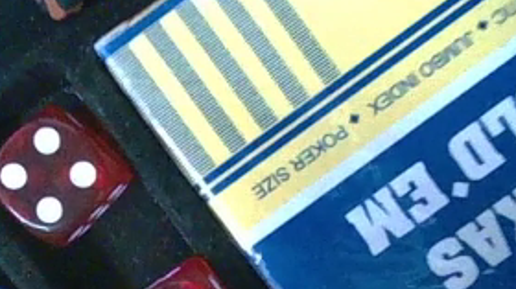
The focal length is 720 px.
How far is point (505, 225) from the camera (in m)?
0.10
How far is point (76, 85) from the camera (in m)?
0.10
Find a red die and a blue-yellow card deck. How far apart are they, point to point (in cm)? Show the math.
Red die: at (56, 173), depth: about 10.1 cm
Blue-yellow card deck: at (424, 94), depth: about 9.6 cm
Offset across the image: about 5.1 cm
Depth offset = 10.1 - 9.6 = 0.5 cm
Total distance = sqrt(offset across the image^2 + depth offset^2) = sqrt(5.1^2 + 0.5^2) = 5.1 cm
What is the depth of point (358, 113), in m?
0.10
